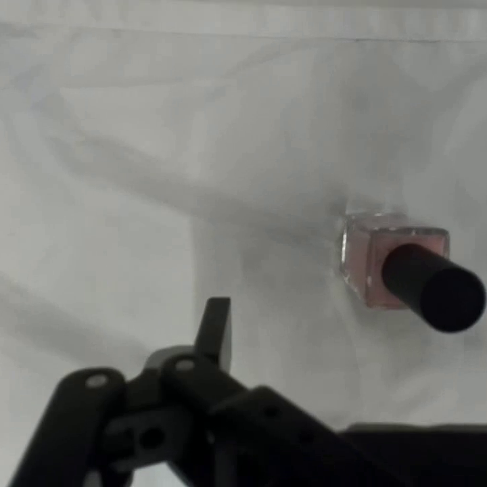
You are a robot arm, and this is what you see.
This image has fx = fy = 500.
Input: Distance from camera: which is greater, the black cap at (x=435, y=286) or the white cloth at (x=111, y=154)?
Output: the white cloth
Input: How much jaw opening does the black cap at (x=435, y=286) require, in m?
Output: about 0.017 m
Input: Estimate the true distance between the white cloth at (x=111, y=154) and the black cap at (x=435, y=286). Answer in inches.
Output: about 5.2 in
